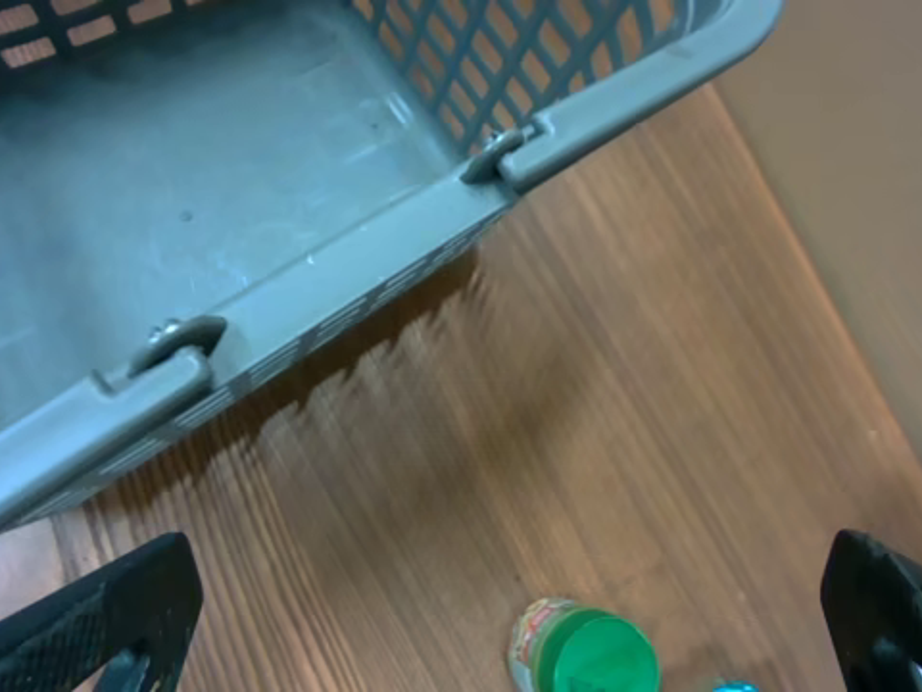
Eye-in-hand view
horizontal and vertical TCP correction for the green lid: Right: 2.1 in and down: 9.4 in.
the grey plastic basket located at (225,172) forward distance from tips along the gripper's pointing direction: 13.2 in.
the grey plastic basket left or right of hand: Left.
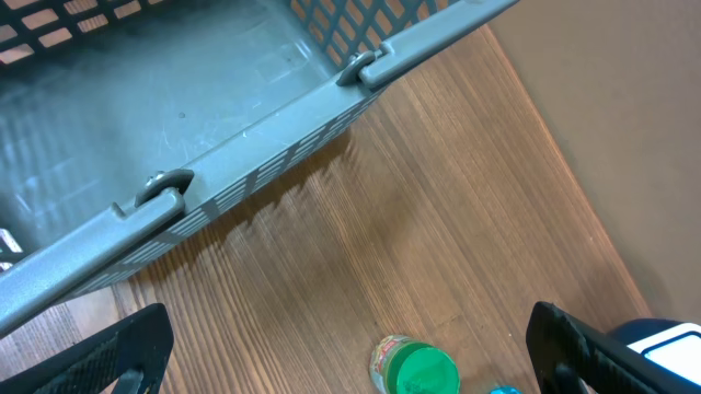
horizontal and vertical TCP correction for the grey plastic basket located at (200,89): Left: 6.6 in and up: 0.3 in.
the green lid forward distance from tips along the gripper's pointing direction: 6.1 in.
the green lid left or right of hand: Right.
